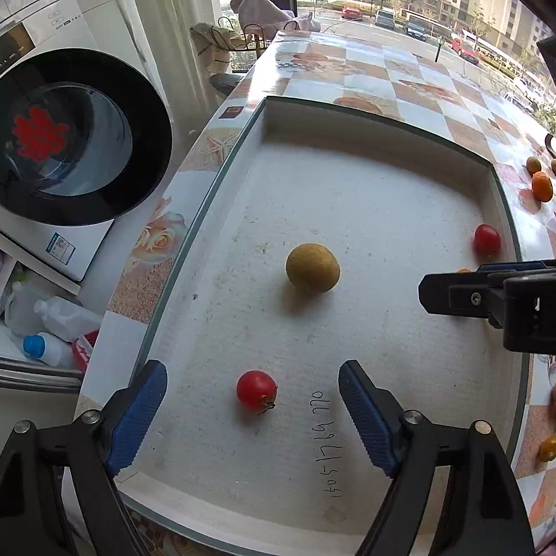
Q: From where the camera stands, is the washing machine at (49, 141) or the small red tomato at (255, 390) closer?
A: The small red tomato is in front.
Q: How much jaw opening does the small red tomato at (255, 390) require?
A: Close to 2.0 centimeters.
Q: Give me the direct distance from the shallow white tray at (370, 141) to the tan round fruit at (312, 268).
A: It's about 14.4 centimeters.
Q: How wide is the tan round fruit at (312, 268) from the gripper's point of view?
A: 2.8 centimeters
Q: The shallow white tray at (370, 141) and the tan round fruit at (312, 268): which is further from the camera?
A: The farther one is the shallow white tray.
